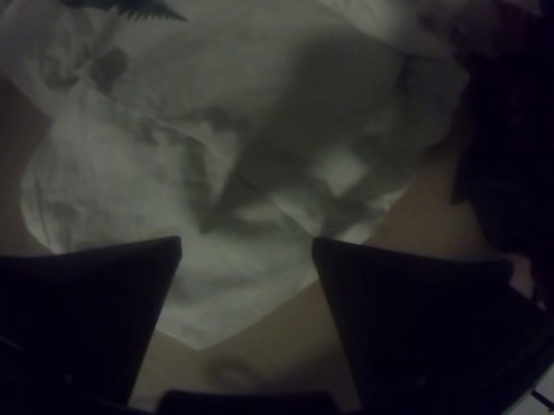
camera-to-point at (457, 67) distance:
151 millimeters
depth at the point at (389, 30):
148 millimeters
depth to the point at (254, 328):
155 millimeters
the point at (405, 112) distance from viewpoint:
151 millimeters
the point at (445, 24) camera distance:
149 millimeters
dist the point at (405, 112) to the point at (115, 137):
192 millimeters
